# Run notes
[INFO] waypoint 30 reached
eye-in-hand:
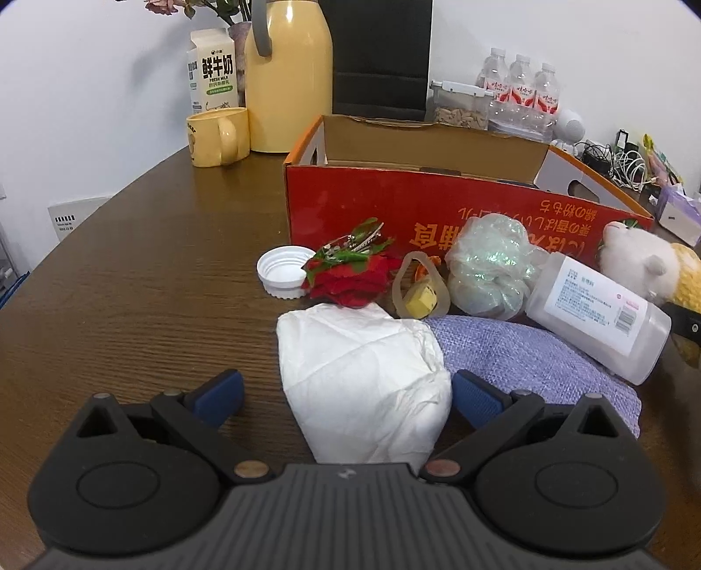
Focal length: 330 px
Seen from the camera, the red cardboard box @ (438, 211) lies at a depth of 21 centimetres.
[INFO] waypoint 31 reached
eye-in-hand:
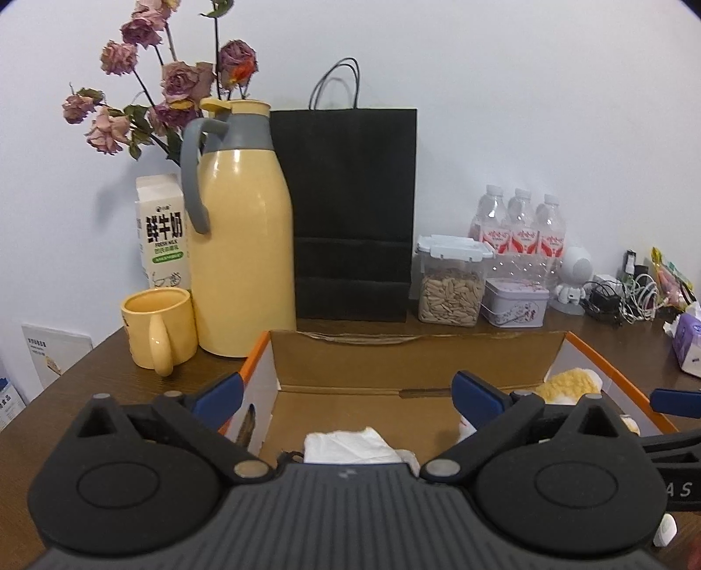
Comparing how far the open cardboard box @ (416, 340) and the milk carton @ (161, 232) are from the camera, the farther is the milk carton.
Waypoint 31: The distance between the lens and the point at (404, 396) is 32 centimetres.
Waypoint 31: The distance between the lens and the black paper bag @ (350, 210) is 47 centimetres.
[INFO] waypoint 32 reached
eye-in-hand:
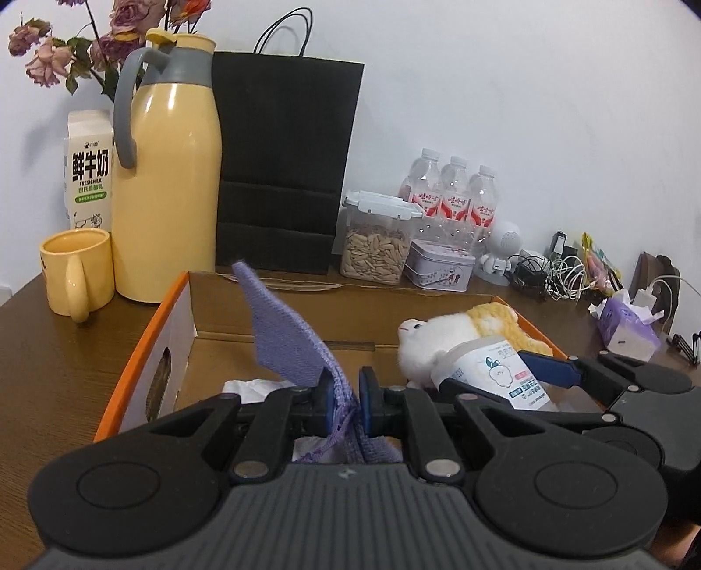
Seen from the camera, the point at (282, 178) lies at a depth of 44 centimetres.
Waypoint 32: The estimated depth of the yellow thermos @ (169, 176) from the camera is 28 centimetres.
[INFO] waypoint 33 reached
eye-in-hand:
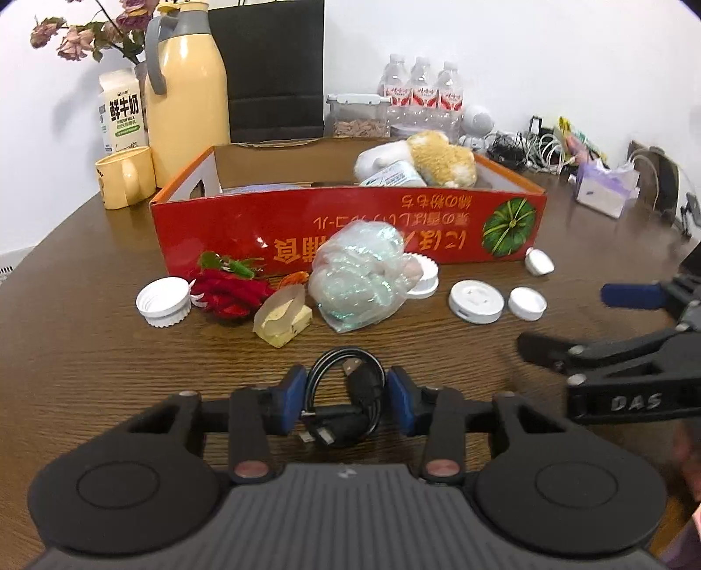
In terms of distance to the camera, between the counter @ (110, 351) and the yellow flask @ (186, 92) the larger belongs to the yellow flask.
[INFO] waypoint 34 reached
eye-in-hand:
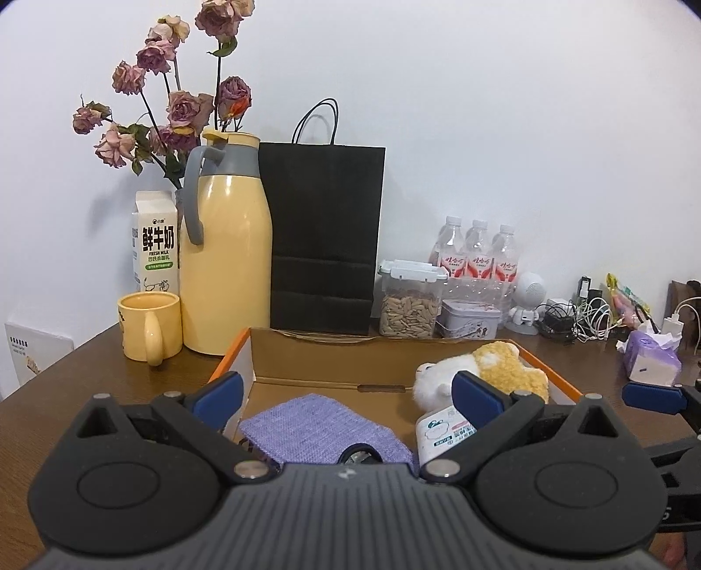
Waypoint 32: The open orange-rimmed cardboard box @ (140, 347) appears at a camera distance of 16 centimetres.
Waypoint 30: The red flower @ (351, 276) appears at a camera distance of 17 centimetres.
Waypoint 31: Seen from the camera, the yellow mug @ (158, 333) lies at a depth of 30 centimetres.
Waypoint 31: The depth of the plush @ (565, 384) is 18 centimetres.
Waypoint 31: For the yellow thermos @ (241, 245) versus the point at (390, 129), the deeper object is the point at (390, 129).
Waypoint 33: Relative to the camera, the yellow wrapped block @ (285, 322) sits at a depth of 19 centimetres.
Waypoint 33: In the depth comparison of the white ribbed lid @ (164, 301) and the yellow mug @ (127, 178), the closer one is the white ribbed lid.
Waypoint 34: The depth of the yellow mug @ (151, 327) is 34 centimetres.
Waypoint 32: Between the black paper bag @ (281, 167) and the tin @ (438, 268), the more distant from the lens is the tin.
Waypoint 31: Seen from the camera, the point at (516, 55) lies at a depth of 45 centimetres.
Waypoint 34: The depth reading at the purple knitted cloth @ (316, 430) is 24 centimetres.
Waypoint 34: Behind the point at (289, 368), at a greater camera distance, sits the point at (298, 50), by 18 centimetres.
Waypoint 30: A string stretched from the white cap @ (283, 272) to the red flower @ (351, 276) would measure 5 centimetres.
